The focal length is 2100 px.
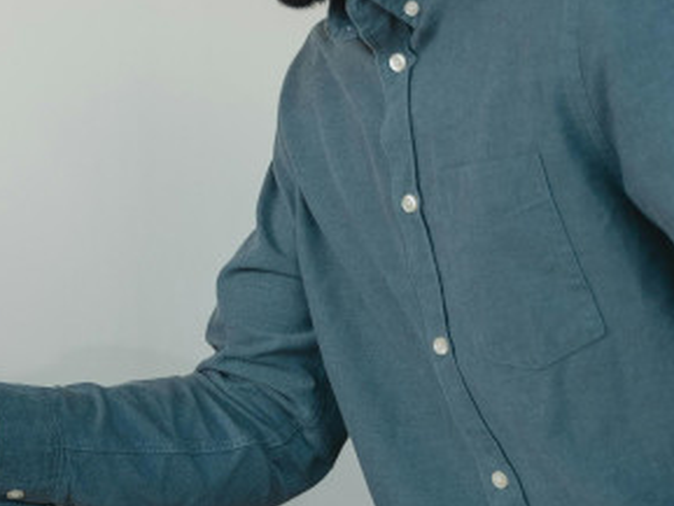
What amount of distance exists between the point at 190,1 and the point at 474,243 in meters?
1.52

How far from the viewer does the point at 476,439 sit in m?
1.76

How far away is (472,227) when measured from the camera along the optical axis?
68.7 inches

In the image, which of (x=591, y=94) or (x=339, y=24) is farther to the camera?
(x=339, y=24)

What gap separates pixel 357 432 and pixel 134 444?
22cm

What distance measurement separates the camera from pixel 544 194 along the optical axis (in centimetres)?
171

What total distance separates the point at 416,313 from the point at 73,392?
1.27 ft

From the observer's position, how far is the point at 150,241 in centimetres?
316

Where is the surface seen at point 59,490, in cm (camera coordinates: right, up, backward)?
(-26, -23, -198)

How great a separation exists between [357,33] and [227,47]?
4.28ft

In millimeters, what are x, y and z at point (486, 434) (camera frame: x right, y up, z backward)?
(120, -149, -1757)

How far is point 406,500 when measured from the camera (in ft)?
6.11

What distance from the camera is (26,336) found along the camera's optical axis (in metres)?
3.09

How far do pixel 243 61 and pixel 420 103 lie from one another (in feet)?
4.67

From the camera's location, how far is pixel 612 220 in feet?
5.58

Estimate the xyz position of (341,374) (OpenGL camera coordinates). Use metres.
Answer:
(0.00, -0.11, -1.94)

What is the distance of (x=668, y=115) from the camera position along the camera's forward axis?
1.57m

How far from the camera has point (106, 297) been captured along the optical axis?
3.13 meters

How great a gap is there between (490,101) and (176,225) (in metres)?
1.48
